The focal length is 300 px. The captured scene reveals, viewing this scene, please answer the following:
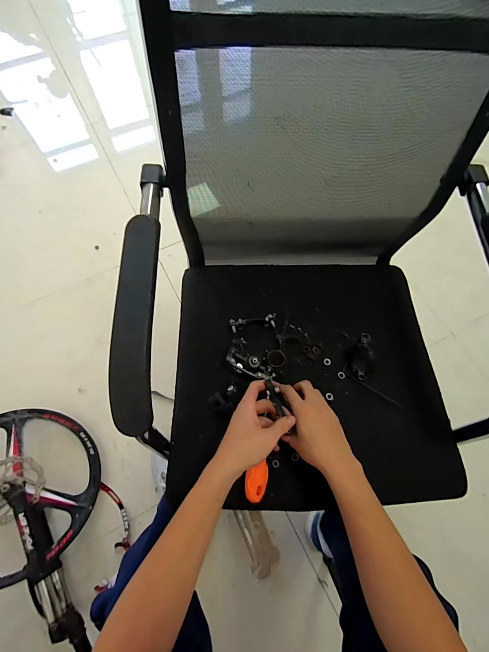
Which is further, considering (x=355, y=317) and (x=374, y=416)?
(x=355, y=317)

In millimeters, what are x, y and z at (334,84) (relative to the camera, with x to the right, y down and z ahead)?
(135, -362, 449)

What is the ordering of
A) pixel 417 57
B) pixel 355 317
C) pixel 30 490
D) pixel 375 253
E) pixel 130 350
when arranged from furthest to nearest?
pixel 30 490 → pixel 375 253 → pixel 355 317 → pixel 417 57 → pixel 130 350

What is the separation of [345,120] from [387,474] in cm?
56.8

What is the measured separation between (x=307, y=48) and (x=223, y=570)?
108.8 centimetres

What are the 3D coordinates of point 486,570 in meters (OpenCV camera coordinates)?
(0.647, 0.652, 0.799)

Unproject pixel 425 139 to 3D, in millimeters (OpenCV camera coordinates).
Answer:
(264, -273, 437)

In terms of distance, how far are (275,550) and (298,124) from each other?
962 mm

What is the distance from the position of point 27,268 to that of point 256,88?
1089 millimetres

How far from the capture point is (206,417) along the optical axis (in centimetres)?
49.3

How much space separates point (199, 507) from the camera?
1.140 feet

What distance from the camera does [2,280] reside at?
3.649 ft

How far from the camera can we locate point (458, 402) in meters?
0.966

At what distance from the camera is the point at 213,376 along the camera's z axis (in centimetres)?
52.3

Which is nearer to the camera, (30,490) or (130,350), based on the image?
(130,350)

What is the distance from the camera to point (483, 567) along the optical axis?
2.633 ft

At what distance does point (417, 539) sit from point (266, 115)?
3.686 feet

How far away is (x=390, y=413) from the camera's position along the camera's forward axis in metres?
0.504

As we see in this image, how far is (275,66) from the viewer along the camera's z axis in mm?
451

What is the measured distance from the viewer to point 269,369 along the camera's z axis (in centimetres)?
51.5

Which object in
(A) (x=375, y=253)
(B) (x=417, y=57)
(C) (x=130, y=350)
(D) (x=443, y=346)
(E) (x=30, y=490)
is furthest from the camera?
(D) (x=443, y=346)

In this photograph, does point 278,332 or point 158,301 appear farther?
point 158,301

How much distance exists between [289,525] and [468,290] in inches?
37.80
